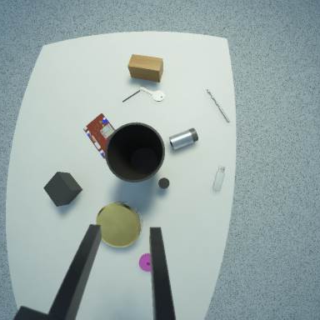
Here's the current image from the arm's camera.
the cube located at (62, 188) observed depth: 11.5 inches
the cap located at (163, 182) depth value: 12.1 inches
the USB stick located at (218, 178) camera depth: 12.8 inches
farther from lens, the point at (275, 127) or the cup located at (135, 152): the point at (275, 127)
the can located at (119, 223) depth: 11.6 inches
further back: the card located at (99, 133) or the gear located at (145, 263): the card
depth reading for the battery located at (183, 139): 12.5 inches
